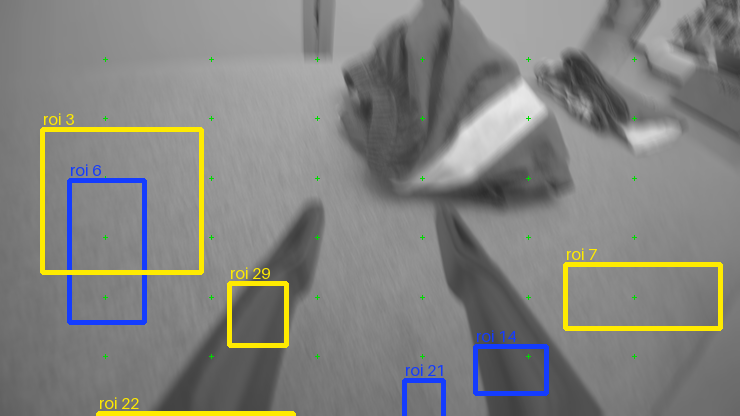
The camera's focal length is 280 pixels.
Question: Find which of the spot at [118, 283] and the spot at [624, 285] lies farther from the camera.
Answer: The spot at [624, 285].

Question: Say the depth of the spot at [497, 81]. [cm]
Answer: 19.6 cm.

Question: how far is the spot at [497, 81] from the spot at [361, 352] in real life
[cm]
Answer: 19.2 cm.

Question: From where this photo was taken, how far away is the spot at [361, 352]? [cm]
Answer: 13.2 cm.

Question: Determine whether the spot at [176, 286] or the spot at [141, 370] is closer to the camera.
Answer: The spot at [141, 370].

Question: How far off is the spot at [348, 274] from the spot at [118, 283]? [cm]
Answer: 11.1 cm.

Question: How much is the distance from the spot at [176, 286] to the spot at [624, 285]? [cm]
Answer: 28.2 cm.

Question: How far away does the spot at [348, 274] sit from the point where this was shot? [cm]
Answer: 15.4 cm.

